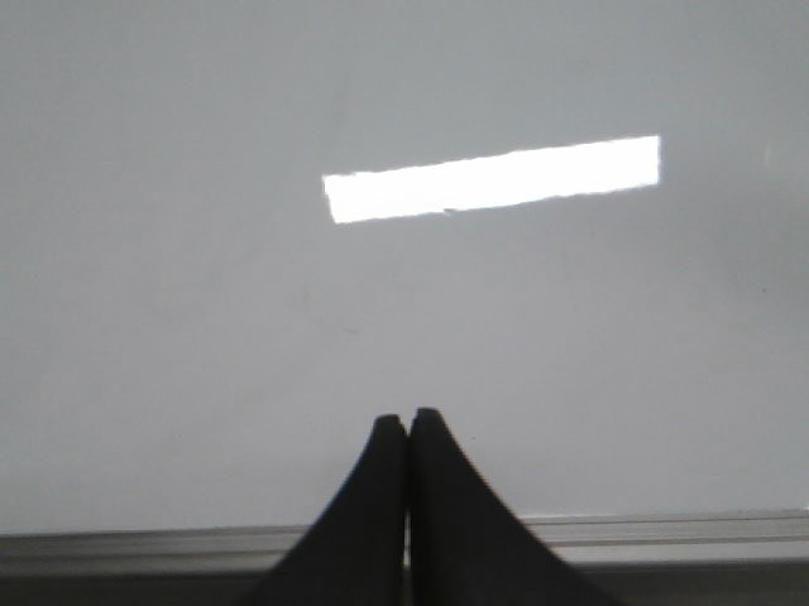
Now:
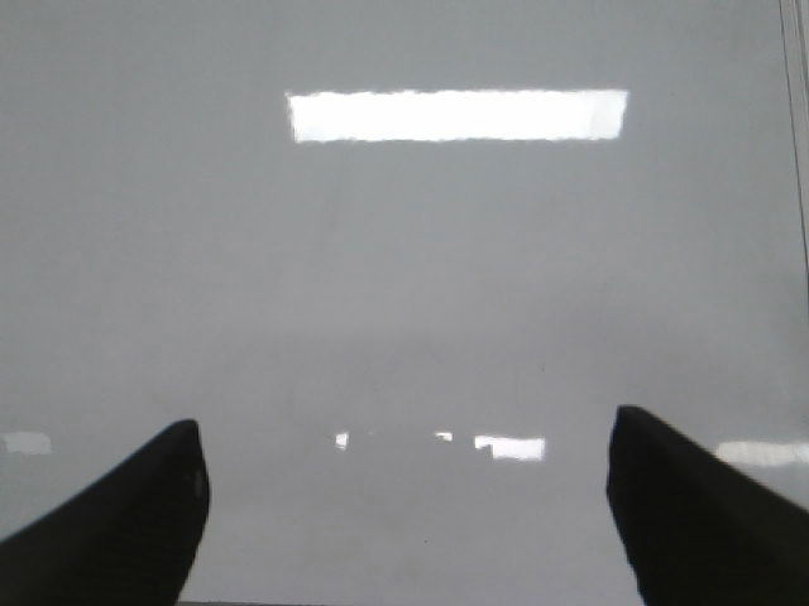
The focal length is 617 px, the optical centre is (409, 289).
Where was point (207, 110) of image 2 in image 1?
[209, 21]
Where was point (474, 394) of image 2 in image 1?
[516, 269]
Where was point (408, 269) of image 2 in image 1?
[429, 147]
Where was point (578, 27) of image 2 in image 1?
out of view
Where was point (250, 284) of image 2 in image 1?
[259, 182]
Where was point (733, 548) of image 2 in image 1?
on the gripper
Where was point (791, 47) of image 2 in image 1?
out of view
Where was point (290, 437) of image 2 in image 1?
[310, 336]
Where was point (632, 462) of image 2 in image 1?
on the gripper
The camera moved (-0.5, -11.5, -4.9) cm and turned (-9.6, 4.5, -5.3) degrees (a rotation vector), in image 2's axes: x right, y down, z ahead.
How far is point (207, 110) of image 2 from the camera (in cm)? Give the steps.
Same point in image 1: (209, 21)
Lens distortion: small
Without the rotation = (209, 21) rotated by (9.6, -4.5, 5.3) degrees = (165, -146)
Shift in y = -146 - 110 = -256 px
Pixels from centre = -146 - 289 = -435 px
Depth = (focal length * move down - pixels from centre * move ahead) / shift = (617 * (-11.5) - (-435) * (-4.9)) / (-256) = (-7095.5 - 2131.5) / (-256) = -9227 / (-256) = 36.0 cm
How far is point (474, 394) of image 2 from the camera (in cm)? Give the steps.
Same point in image 1: (516, 269)
Lens distortion: small
Without the rotation = (516, 269) rotated by (9.6, -4.5, 5.3) degrees = (474, 173)
Shift in y = 173 - 394 = -221 px
Pixels from centre = 173 - 289 = -116 px
Depth = (focal length * move down - pixels from centre * move ahead) / shift = (617 * (-11.5) - (-116) * (-4.9)) / (-221) = (-7095.5 - 568.4) / (-221) = -7663.9 / (-221) = 34.7 cm
